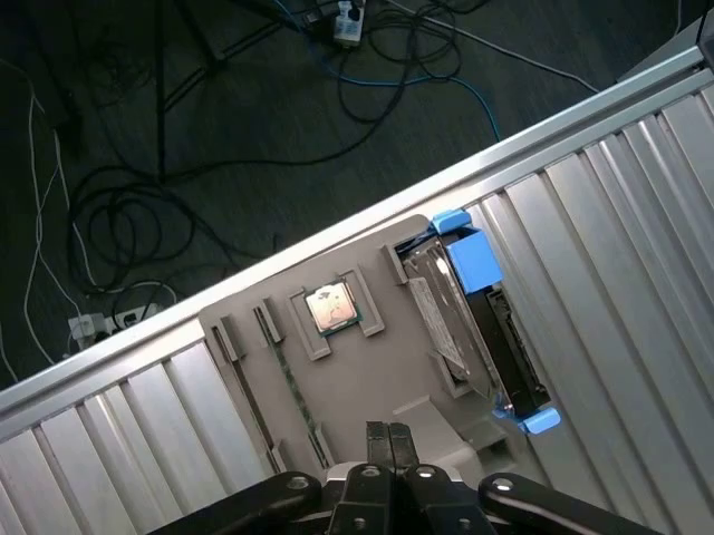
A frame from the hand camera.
**Question:** Tell me if the point at (466, 194) is farther away than the point at (220, 252).
A. No
B. Yes
**Answer:** A.

**Question:** What depth would a depth sensor at the camera report for the point at (466, 39)?
A. 35 cm
B. 65 cm
C. 123 cm
**Answer:** C.

**Question:** Let me know the depth of the point at (50, 148).
A. 120 cm
B. 73 cm
**Answer:** A.

**Question:** If I'm looking through this camera, how far away is the point at (434, 431)?
A. 28 cm
B. 20 cm
C. 39 cm
D. 54 cm
**Answer:** A.

**Question:** Between the point at (456, 305) and the point at (22, 105), how much farther out is the latter?
A. 50 cm
B. 98 cm
**Answer:** B.

